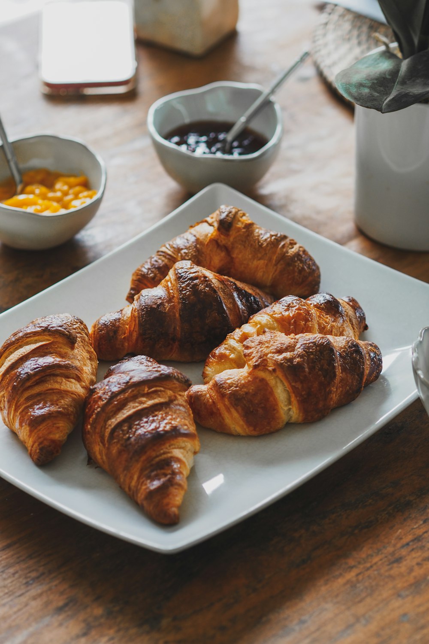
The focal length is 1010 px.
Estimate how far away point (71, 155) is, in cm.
78.3
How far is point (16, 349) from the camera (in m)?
0.628
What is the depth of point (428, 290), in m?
0.682
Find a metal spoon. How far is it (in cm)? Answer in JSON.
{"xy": [260, 103], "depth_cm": 80.3}
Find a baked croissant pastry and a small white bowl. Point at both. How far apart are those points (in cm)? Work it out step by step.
Baked croissant pastry: pixel (285, 383), depth ≈ 60.5 cm
Small white bowl: pixel (214, 110), depth ≈ 83.7 cm
Offset across the image ≈ 21.5 cm
Depth offset = 83.7 - 60.5 = 23.2 cm
Total distance = √(offset across the image² + depth offset²) = √(21.5² + 23.2²) = 31.6 cm
